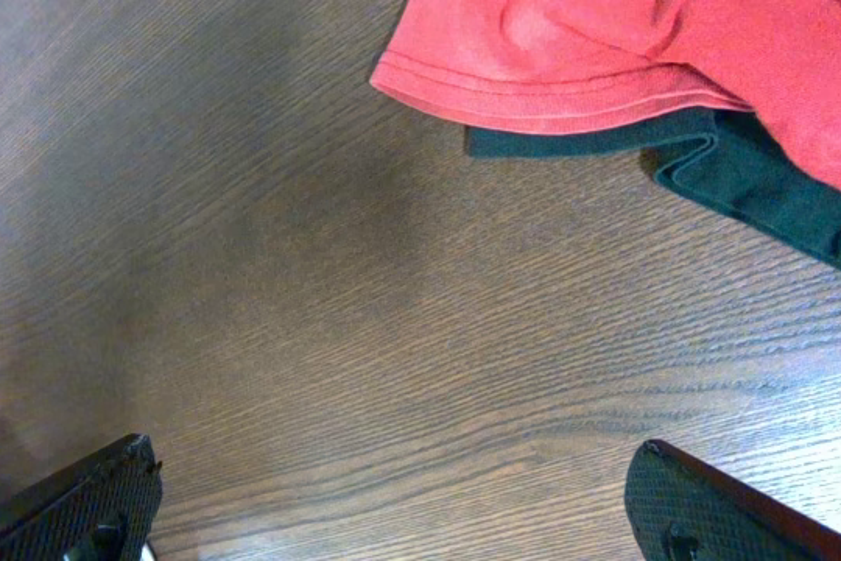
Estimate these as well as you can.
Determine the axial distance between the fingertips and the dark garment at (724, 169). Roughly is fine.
0.11 meters
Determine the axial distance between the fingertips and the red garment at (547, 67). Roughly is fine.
0.15 meters
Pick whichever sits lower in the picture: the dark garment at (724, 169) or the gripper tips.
the gripper tips
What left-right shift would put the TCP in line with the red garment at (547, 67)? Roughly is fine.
right: 0.06 meters
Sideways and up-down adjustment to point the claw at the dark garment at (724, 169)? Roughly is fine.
right: 0.12 meters, up: 0.03 meters
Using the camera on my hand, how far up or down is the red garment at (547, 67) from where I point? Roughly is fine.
up: 0.06 meters
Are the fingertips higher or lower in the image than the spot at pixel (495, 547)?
higher
